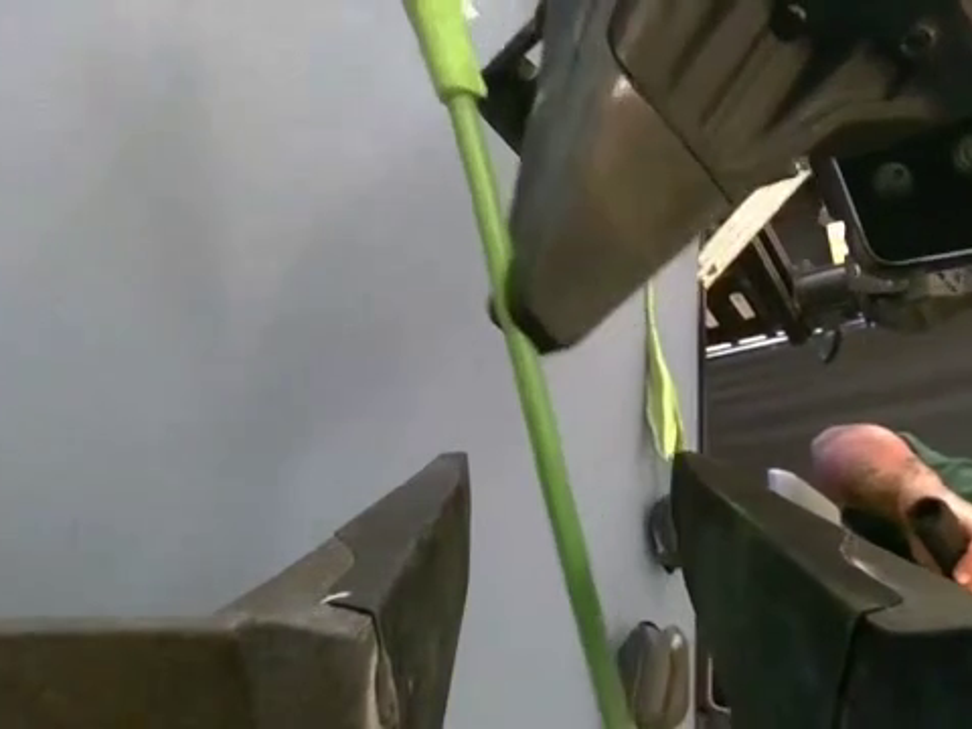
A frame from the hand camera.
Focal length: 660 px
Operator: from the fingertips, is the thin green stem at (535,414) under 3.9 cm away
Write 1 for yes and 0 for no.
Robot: 1
